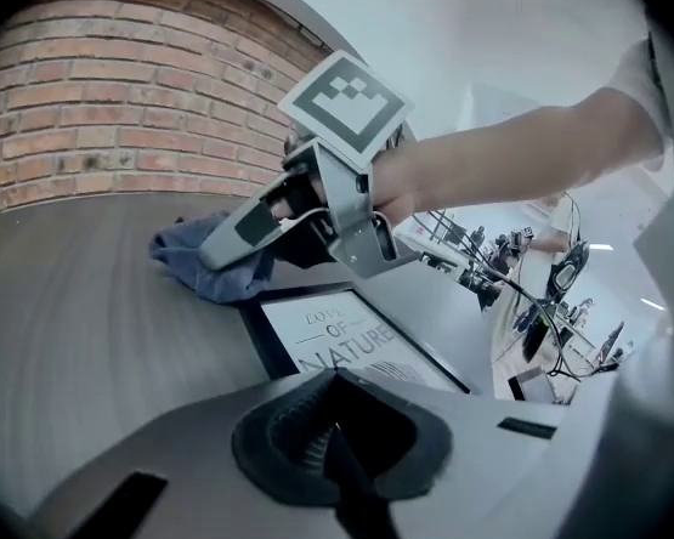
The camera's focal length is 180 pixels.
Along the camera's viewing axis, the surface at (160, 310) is 11.2 cm out.
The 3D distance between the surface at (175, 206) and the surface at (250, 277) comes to 37.0 cm.
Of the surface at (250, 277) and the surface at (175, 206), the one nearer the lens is the surface at (250, 277).
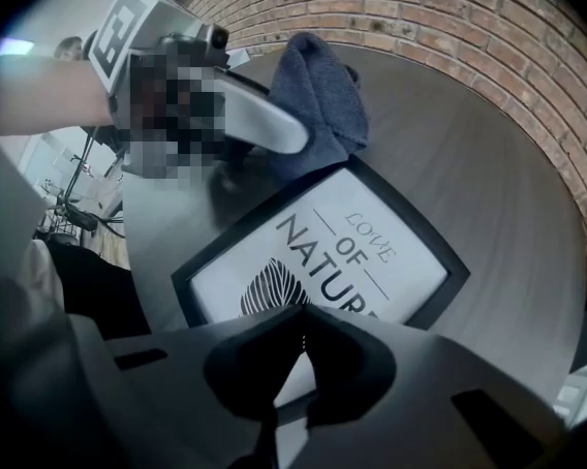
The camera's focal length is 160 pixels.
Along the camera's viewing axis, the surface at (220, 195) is 15.7 cm out.
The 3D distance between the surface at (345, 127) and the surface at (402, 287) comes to 11.7 cm.
